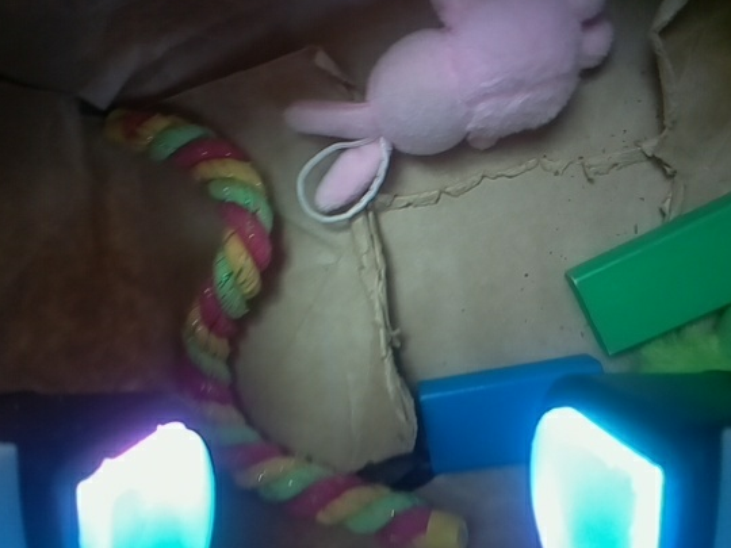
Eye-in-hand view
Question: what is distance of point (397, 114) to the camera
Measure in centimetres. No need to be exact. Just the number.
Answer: 13

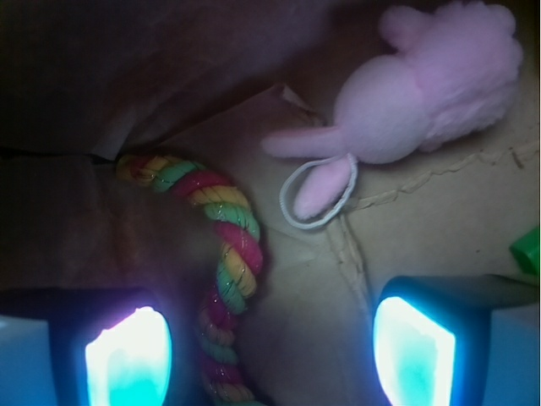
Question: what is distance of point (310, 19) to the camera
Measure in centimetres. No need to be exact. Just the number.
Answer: 11

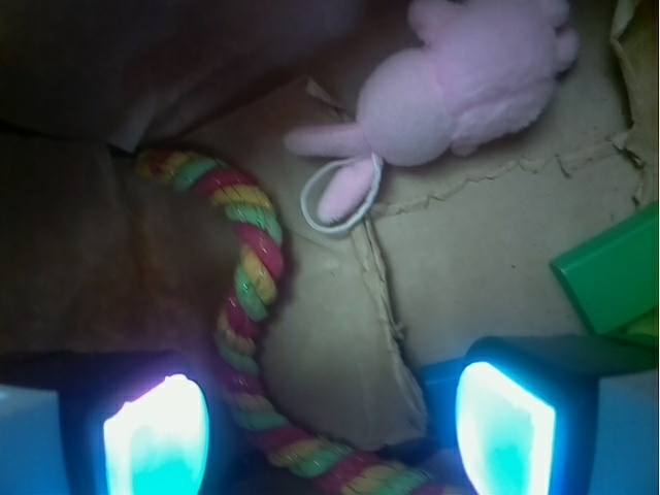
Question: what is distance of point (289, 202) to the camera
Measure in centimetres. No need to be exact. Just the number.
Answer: 15

